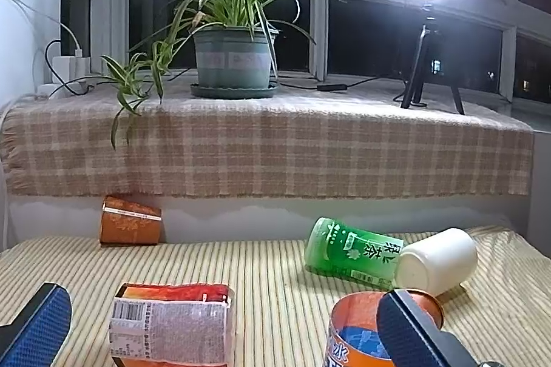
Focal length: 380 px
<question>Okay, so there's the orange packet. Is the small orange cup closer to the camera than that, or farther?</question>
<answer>farther</answer>
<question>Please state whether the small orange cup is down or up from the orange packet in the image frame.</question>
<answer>up</answer>
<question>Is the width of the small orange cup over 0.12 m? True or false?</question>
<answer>false</answer>
